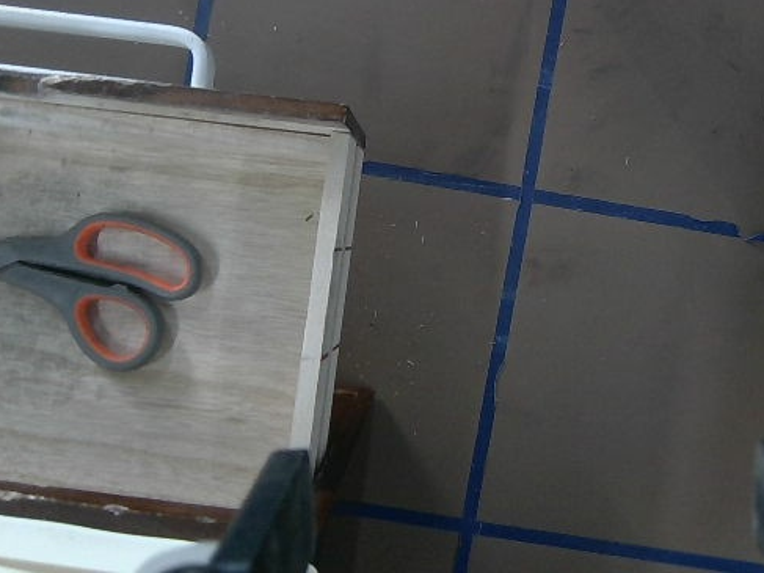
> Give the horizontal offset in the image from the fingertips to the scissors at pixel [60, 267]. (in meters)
0.230 to the left
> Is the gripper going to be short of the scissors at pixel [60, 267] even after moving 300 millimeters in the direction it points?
no
